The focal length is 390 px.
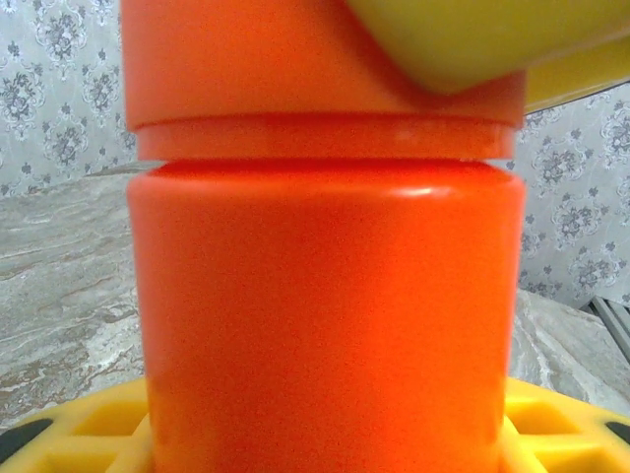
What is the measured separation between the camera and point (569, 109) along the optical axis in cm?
50.5

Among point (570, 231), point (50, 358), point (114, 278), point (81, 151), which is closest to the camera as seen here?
point (50, 358)

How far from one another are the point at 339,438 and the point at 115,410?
44 mm

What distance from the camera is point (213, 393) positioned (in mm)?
48

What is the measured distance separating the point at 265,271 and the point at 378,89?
23mm

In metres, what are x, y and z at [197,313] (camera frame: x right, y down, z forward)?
(-0.015, 0.009, 0.047)

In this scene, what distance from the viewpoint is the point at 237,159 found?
0.045 m

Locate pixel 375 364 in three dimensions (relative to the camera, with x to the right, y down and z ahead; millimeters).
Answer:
(7, 15, 46)

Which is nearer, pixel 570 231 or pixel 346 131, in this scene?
pixel 346 131

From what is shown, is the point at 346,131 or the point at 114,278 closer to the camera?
the point at 346,131

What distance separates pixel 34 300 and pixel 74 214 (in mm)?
148

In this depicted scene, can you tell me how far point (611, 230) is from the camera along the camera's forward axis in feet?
1.780

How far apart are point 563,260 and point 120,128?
2.272 ft

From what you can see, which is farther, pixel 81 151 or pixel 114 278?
pixel 81 151

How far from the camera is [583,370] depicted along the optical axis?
40.3 centimetres

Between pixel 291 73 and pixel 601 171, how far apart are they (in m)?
0.622

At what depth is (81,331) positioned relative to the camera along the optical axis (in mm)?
284

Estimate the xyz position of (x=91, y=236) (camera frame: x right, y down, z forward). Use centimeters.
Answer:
(-23.3, 0.0, 39.1)

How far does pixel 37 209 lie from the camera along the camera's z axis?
0.410 meters

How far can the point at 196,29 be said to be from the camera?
42 millimetres

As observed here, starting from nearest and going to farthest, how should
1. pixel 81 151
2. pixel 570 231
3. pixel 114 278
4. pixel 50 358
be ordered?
pixel 50 358
pixel 114 278
pixel 81 151
pixel 570 231

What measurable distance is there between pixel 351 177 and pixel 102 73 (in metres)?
0.589

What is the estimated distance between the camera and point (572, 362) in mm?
411
